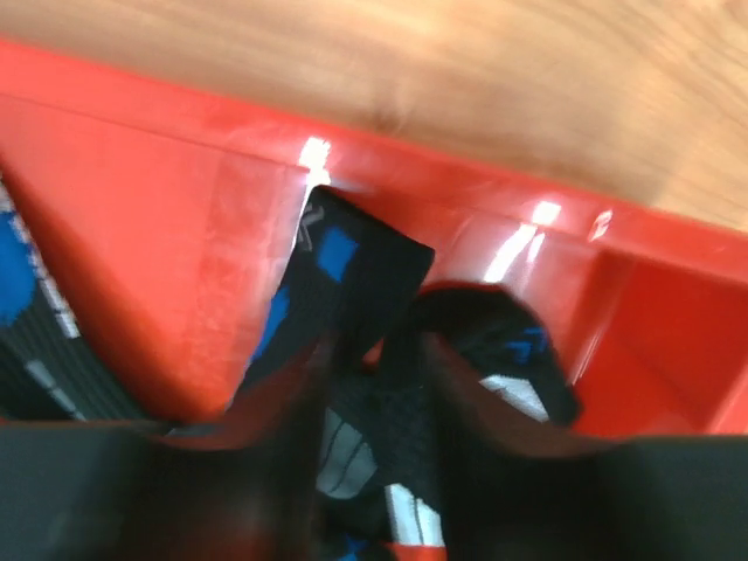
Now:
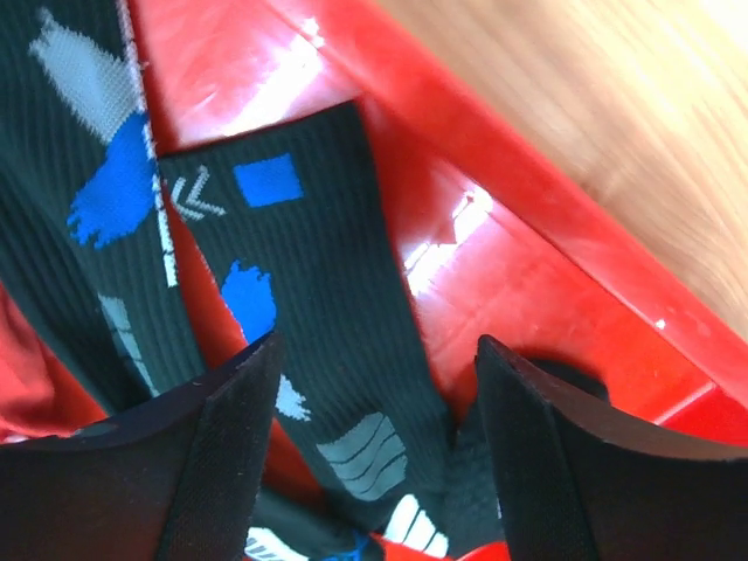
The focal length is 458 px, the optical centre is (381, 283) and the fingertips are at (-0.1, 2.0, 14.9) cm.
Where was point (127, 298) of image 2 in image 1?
[44, 358]
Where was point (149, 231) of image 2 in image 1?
[41, 298]
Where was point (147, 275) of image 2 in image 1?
[53, 333]
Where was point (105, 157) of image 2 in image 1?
out of view
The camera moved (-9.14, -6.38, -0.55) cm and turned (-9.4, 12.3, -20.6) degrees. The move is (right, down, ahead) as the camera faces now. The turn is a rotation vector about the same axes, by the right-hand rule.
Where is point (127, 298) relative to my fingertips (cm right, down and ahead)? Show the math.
Match in image 1: (44, 358)
Lens distortion: small
Without the rotation = (44, 358) rotated by (9.4, -12.3, 20.6) degrees = (-134, 120)
Disparity in x = -134 - 127 = -261 px
Pixels from centre = -134 - 381 = -515 px
Depth = (focal length * move right - pixels from centre * move ahead) / disparity = (458 * (-9.14) - (-515) * (-0.55)) / (-261) = (-4186.12 - 283.25) / (-261) = -4469.37 / (-261) = 17.1 cm
Right of the camera = (x - centre x) * depth / focal length = (127 - 381) * 17.1 / 458 = -9.5 cm
Down from the camera = (y - centre y) * depth / focal length = (298 - 283) * 17.1 / 458 = 0.6 cm
From the fingertips = (right, down, depth) - fingertips = (-9.5, 0.6, 17.1) - (-0.1, 2.0, 14.9) = (-9.4, -1.4, 2.2) cm
If I closed now, would that point be between the fingertips? no
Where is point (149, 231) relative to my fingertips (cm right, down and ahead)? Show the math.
Match in image 1: (41, 298)
Lens distortion: small
Without the rotation = (41, 298) rotated by (9.4, -12.3, 20.6) degrees = (-121, 45)
Disparity in x = -121 - 149 = -270 px
Pixels from centre = -121 - 381 = -502 px
Depth = (focal length * move right - pixels from centre * move ahead) / disparity = (458 * (-9.14) - (-502) * (-0.55)) / (-270) = (-4186.12 - 276.1) / (-270) = -4462.22 / (-270) = 16.5 cm
Right of the camera = (x - centre x) * depth / focal length = (149 - 381) * 16.5 / 458 = -8.4 cm
Down from the camera = (y - centre y) * depth / focal length = (231 - 283) * 16.5 / 458 = -1.9 cm
From the fingertips = (right, down, depth) - fingertips = (-8.4, -1.9, 16.5) - (-0.1, 2.0, 14.9) = (-8.3, -3.9, 1.6) cm
If I closed now, would that point be between the fingertips? no
